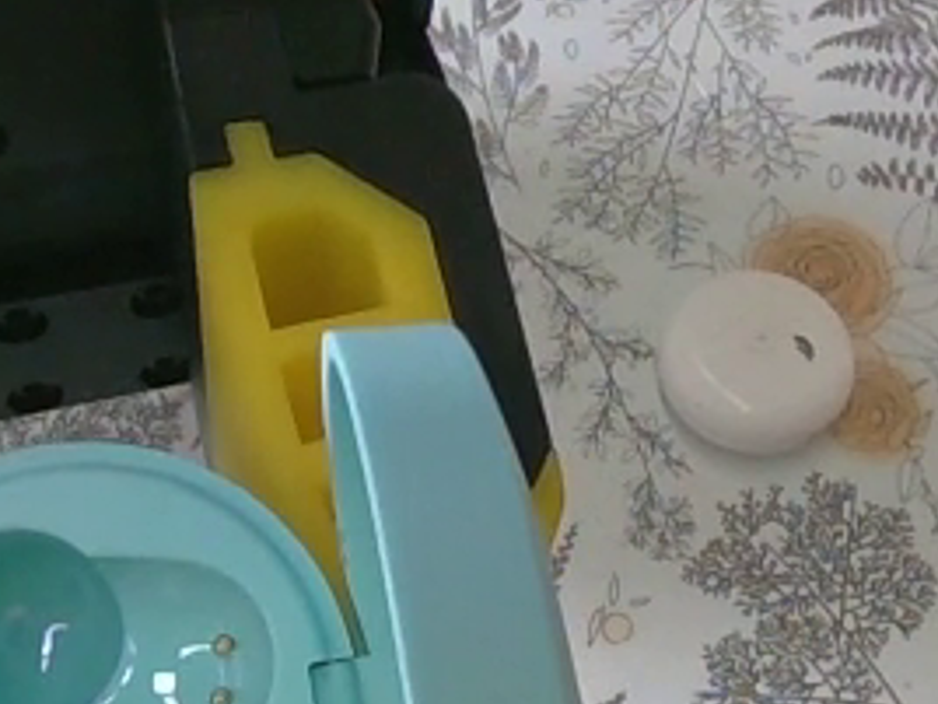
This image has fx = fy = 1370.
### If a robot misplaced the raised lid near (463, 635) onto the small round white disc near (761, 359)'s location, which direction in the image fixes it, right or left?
left

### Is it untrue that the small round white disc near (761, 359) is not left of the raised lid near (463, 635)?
no

